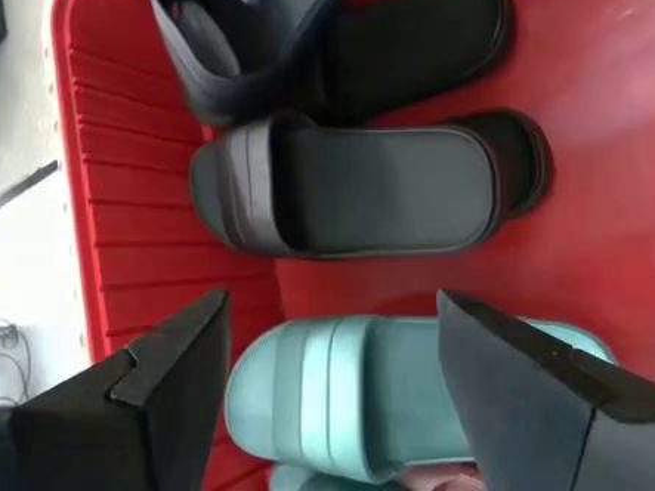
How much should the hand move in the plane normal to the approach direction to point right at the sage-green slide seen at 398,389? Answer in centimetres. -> It's 5.2 centimetres to the right and 14.2 centimetres down.
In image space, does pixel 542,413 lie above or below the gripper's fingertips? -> Pixel 542,413 appears below the gripper's fingertips in the photo.
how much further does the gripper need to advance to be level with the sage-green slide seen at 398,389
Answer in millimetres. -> Looks like 152 millimetres.
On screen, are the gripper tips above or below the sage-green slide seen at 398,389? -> In the photo, the gripper tips are above the sage-green slide seen at 398,389.
